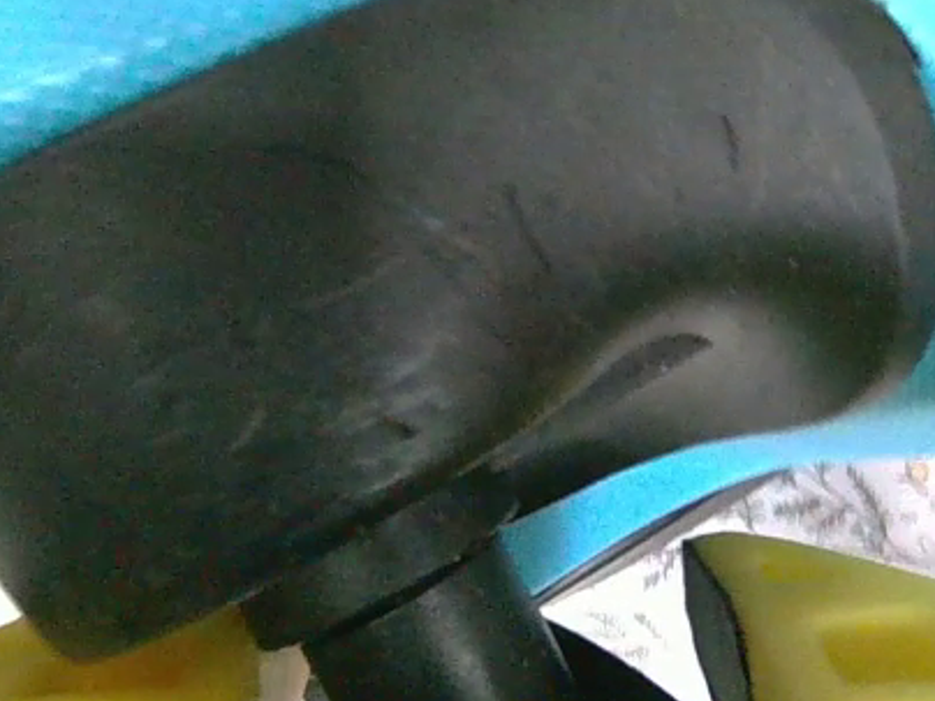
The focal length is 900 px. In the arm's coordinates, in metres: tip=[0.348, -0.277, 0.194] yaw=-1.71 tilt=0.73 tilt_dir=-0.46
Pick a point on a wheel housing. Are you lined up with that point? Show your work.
Wheel housing: pixel (394, 301)
Spot straight below the gripper: (511, 562)
Error right in the image ≈ -0.019 m
Error up in the image ≈ 0.020 m
Image right, in the arm's axes = (cos(yaw), sin(yaw)) = (cos(-1.71), sin(-1.71)) = (-0.139, -0.990)
Image up, in the arm's axes = (-sin(yaw), cos(yaw)) = (0.990, -0.139)
Move = error right * image right + error up * image up = -0.019 * (-0.139, -0.990) + 0.020 * (0.990, -0.139) = (0.022, 0.016) m
Goal = tip + move = (0.348, -0.277) + (0.022, 0.016) = (0.370, -0.261) m
Length of the move = sqrt(0.022^2 + 0.016^2) = 0.027 m
Lined up (within 0.02 m)? 0.027 >= 0.02, so no
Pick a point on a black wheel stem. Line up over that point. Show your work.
Black wheel stem: pixel (429, 660)
Spot straight below the gripper: (511, 562)
Error right in the image ≈ -0.015 m
Error up in the image ≈ -0.002 m
Image right, in the arm's axes = (cos(yaw), sin(yaw)) = (cos(-1.71), sin(-1.71)) = (-0.139, -0.990)
Image up, in the arm's axes = (-sin(yaw), cos(yaw)) = (0.990, -0.139)
Move = error right * image right + error up * image up = -0.015 * (-0.139, -0.990) + (-0.002) * (0.990, -0.139) = (0.000, 0.015) m
Goal = tip + move = (0.348, -0.277) + (0.000, 0.015) = (0.348, -0.262) m
Length of the move = sqrt(0.000^2 + 0.015^2) = 0.015 m
Lined up before the move (within 0.02 m)? 0.015 < 0.02, so yes
